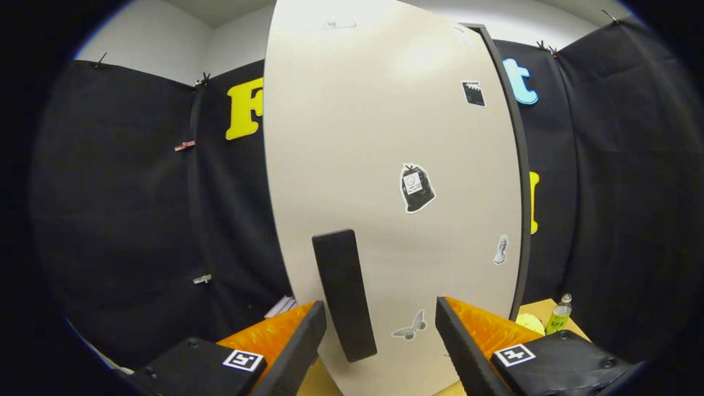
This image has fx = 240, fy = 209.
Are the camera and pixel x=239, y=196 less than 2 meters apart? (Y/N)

Y

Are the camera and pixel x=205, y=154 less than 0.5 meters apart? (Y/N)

N

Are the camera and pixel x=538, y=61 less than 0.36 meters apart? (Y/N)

N

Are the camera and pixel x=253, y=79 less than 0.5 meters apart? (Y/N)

N

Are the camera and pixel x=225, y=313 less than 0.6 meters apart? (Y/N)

N

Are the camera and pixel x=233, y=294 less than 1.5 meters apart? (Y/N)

Y

